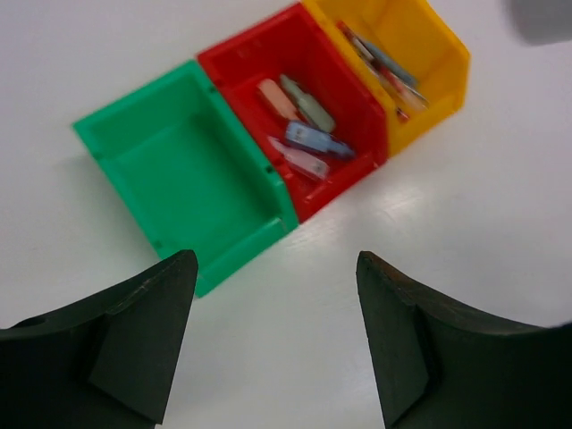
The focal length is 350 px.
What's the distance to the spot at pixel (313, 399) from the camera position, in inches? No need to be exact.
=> 14
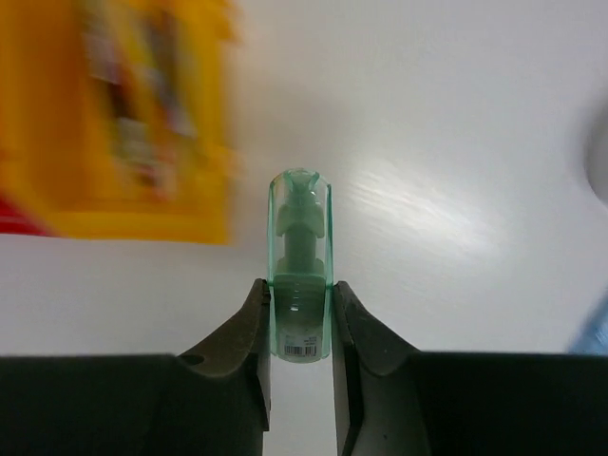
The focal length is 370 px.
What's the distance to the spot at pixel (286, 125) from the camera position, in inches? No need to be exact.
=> 11
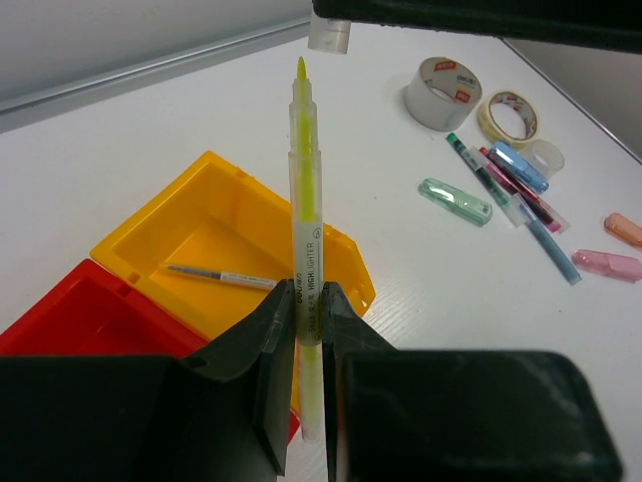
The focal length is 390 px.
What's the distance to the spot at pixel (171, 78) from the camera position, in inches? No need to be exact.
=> 17
